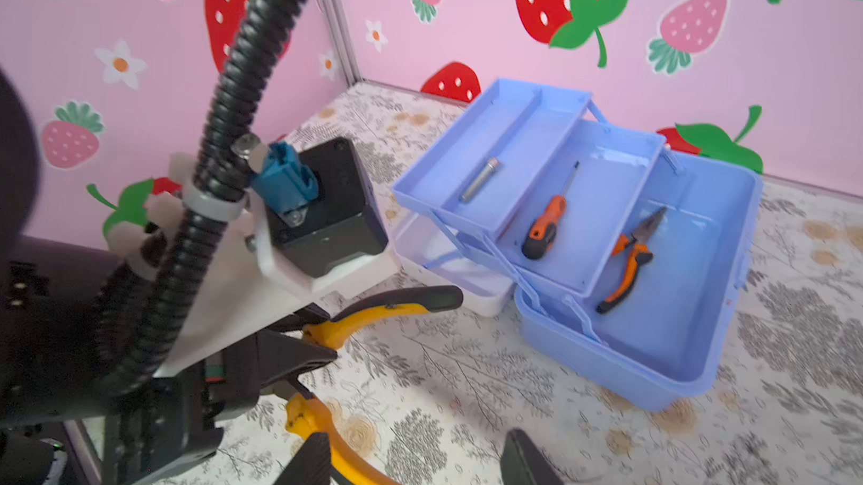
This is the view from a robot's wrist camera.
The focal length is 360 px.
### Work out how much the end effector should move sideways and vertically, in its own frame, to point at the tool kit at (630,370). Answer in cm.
right: 17.0, then down: 11.8

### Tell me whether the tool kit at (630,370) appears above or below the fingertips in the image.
above

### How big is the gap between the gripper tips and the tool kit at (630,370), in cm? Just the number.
25.3

